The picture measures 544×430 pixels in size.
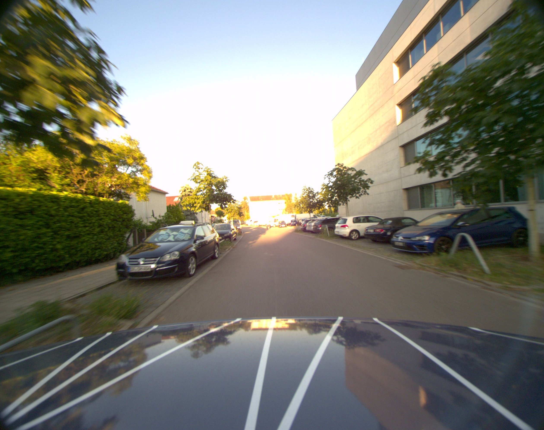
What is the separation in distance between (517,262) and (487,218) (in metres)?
1.87

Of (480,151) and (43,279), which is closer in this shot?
(480,151)

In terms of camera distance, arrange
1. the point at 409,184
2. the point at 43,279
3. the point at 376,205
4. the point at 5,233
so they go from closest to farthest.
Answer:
the point at 5,233 < the point at 43,279 < the point at 409,184 < the point at 376,205

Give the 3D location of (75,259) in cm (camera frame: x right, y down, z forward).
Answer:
(-652, 148, 663)

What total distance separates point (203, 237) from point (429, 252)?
7.38 meters

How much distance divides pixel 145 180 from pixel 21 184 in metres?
4.79

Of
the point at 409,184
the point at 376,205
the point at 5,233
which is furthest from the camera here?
the point at 376,205

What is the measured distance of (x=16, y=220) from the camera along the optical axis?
5.43 meters

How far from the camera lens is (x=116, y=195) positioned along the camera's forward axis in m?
11.2

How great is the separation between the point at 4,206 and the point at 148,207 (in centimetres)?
1786

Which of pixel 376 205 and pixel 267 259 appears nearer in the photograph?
pixel 267 259

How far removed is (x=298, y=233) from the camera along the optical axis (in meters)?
21.6

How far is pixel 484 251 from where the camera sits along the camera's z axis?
252 inches

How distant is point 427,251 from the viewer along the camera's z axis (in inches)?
241

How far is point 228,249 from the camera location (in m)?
10.8

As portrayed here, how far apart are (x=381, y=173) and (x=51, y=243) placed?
852 inches

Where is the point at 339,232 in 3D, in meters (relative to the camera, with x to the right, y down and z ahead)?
(4.26, 1.12, 12.23)

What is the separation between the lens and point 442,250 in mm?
6106

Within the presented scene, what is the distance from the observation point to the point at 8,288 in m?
5.19

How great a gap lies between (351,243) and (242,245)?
22.5 ft

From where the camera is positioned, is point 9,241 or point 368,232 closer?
point 9,241

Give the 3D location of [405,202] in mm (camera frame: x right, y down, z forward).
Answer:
(10973, -991, 15976)

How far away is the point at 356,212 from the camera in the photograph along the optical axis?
2349 centimetres
